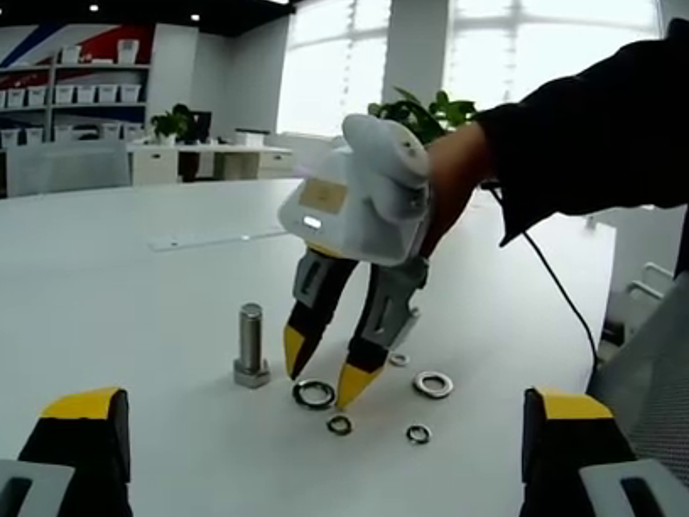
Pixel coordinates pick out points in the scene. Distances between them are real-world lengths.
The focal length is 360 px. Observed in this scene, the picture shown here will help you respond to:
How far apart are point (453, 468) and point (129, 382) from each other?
0.844 feet

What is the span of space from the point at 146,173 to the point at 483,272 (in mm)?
3045

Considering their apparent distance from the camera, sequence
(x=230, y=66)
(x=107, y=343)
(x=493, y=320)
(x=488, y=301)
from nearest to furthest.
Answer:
(x=107, y=343) < (x=493, y=320) < (x=488, y=301) < (x=230, y=66)

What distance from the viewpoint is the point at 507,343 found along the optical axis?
38.7 centimetres

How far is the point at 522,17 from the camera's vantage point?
207.1 cm

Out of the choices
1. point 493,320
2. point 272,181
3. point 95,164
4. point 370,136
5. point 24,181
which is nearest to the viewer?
point 370,136

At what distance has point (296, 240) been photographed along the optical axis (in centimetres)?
67.0

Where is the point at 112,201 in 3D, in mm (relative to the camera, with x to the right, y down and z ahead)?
(-609, -144, 790)

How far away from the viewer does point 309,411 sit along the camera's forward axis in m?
0.258

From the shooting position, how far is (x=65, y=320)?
29.0cm

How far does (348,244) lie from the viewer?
17.2 centimetres

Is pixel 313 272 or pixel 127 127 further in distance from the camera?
pixel 127 127

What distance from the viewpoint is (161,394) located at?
240 millimetres

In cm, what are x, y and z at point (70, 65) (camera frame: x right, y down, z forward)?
(-410.1, -289.2, 360.0)

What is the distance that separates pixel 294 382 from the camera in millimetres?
288

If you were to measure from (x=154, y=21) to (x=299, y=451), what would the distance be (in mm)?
6525

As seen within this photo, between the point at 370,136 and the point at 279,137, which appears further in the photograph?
the point at 279,137

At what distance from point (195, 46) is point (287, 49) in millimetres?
2109

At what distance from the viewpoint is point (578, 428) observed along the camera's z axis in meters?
0.076

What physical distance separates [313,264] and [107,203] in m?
0.791

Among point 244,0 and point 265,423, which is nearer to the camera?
point 265,423

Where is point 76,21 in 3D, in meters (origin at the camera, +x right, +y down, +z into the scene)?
(-4.132, -3.693, 3.456)

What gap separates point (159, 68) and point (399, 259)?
6315 mm
